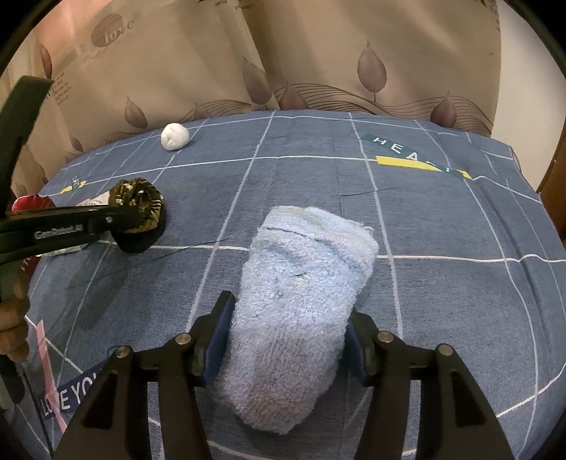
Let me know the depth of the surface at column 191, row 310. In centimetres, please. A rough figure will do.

It's roughly 12 cm from the lens.

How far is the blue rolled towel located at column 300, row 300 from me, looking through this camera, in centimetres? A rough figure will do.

The blue rolled towel located at column 300, row 300 sits about 9 cm away.

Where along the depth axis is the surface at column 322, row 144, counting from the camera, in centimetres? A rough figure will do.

Roughly 24 cm from the viewpoint.

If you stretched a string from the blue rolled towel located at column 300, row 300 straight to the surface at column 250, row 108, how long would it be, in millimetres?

~359 mm

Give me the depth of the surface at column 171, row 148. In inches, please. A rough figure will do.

Around 11 in.

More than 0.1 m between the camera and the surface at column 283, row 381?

No.

